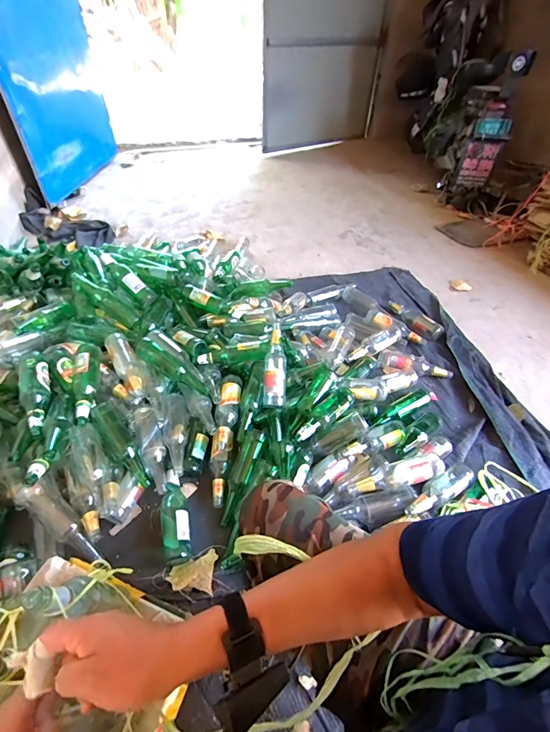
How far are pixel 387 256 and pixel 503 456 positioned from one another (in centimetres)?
131.1

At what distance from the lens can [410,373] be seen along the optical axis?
126.4 centimetres

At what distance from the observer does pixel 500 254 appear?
7.012 ft

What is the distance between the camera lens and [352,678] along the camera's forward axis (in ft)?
1.388

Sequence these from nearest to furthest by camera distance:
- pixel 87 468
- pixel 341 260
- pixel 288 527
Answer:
1. pixel 288 527
2. pixel 87 468
3. pixel 341 260

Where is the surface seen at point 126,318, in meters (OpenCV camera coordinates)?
(-0.533, -0.170, 1.286)

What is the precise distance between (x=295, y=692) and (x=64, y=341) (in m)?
1.153

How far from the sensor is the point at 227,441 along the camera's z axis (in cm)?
101.5

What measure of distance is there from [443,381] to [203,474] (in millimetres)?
916

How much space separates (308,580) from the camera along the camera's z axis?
1.197 feet

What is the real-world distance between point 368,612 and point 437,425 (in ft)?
2.928

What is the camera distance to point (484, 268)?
6.500 ft

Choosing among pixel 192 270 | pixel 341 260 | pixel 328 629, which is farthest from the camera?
pixel 341 260

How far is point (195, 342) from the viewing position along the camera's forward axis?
1.192 metres

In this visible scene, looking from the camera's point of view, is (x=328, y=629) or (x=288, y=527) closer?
(x=328, y=629)

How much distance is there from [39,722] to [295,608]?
0.267 metres

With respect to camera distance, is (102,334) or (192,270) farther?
(192,270)

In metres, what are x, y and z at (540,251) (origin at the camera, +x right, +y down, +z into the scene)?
(1.510, -0.656, 2.037)

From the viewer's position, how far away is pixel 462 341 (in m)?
1.498

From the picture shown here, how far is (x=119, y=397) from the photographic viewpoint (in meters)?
1.083

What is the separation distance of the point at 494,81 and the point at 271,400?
7.354 feet

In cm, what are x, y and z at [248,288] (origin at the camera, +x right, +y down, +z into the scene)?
(-10.8, -32.0, 146.6)
